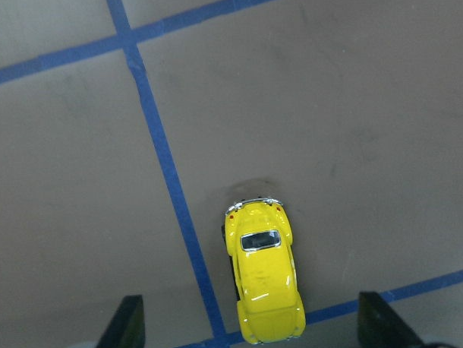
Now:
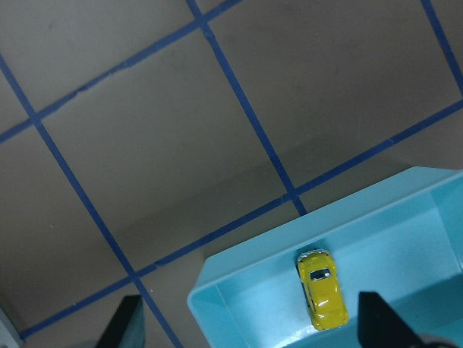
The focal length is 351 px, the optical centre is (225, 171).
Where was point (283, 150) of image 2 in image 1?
[221, 274]
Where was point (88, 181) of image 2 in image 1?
out of view
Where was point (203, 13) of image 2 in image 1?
[132, 27]
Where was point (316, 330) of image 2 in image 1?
out of view
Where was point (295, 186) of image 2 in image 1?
[228, 331]
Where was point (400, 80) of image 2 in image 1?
[426, 208]
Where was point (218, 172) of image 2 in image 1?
[110, 285]
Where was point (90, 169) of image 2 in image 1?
out of view
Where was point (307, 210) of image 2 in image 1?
out of view
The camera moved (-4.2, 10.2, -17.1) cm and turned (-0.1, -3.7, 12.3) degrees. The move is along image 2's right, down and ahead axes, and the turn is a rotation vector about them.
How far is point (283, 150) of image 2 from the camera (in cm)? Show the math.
Match in image 1: (221, 274)
Lens distortion: small
Without the rotation = (221, 274) rotated by (0.1, 3.7, -12.3) degrees = (266, 270)
Disparity in y = 270 − 150 = 120 px
Pixels from centre = 270 − 171 = 99 px
Depth = (focal length × move down − pixels from centre × move ahead) / disparity = (351 × 10.2 − 99 × (-17.1)) / 120 = (3580.2 − (-1692.9)) / 120 = 5273.1 / 120 = 43.9 cm
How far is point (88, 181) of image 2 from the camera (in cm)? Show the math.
Match in image 1: out of view, so can't triangulate
Estimated depth ≈ 45.6 cm
